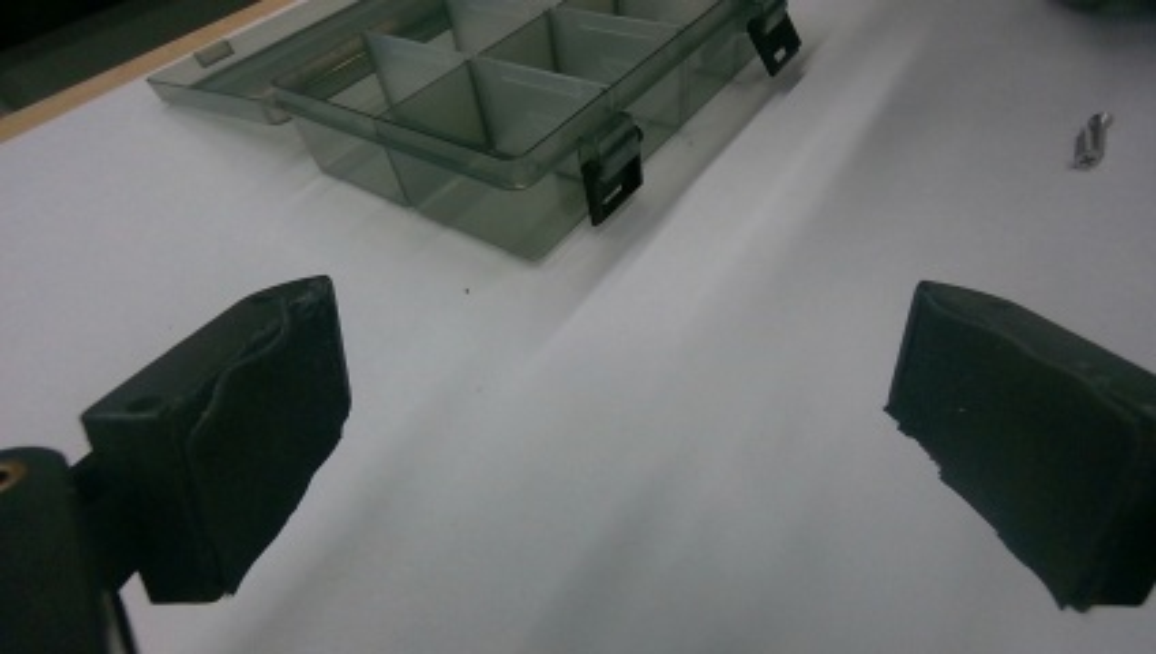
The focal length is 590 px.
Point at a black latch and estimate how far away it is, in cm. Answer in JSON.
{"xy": [612, 151], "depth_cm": 19.1}
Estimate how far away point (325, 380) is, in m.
0.085
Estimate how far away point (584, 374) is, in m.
0.169
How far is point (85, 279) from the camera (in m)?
0.225
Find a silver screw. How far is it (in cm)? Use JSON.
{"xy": [1094, 134], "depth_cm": 21.1}
